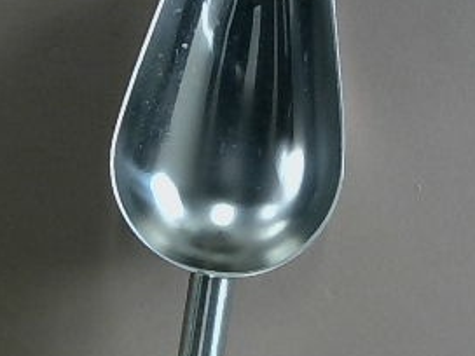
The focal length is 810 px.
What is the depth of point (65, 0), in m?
0.381
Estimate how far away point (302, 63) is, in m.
0.355
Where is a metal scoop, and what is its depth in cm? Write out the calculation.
Pixel: (227, 138)
Edge pixels: (115, 198), (302, 252)
Size in pixels = √((302 − 115)² + (252 − 198)²) = 195 px
Physical size ≈ 8.1 cm
Distance from the camera = focal length × physical size ÷ size in pixels = 810 × 8.1 ÷ 195 = 33.6 cm
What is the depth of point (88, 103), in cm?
38.2
